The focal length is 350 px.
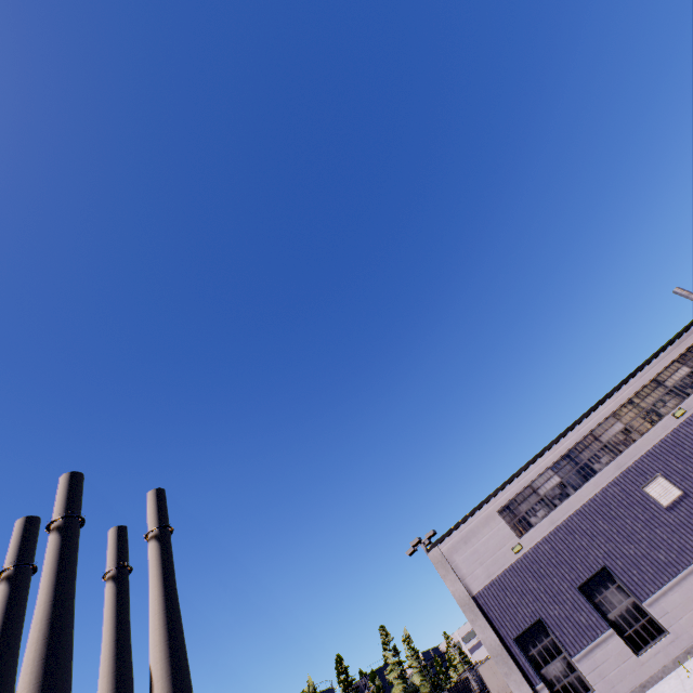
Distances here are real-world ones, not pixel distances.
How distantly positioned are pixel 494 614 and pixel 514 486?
565 cm

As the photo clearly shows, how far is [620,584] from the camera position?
14.1 meters

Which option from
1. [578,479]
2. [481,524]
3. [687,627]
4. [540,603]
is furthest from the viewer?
[481,524]

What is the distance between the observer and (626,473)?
15.5m

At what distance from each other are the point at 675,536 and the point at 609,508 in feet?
7.06

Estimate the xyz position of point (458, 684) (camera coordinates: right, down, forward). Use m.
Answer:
(20.14, 60.82, 62.28)

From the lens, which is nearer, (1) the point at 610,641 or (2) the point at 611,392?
(1) the point at 610,641

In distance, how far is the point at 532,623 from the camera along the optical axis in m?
14.8

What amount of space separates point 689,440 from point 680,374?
317cm

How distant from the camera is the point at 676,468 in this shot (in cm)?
1469

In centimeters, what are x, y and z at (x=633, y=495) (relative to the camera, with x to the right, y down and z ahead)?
(1244, 644, 1499)

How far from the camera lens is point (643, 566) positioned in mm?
13852

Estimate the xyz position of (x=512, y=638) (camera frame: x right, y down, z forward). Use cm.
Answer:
(714, 1253, 1488)

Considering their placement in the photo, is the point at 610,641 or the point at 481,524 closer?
the point at 610,641

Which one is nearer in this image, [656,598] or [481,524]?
[656,598]

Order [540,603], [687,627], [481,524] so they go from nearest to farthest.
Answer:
[687,627] < [540,603] < [481,524]

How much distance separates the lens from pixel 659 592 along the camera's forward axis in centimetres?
1330

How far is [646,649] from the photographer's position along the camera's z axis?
12867mm

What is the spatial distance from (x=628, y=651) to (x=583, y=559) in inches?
118

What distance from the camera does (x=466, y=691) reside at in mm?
62625

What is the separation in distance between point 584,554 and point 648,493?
378cm

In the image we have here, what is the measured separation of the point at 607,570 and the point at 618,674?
132 inches

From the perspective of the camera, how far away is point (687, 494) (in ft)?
46.4
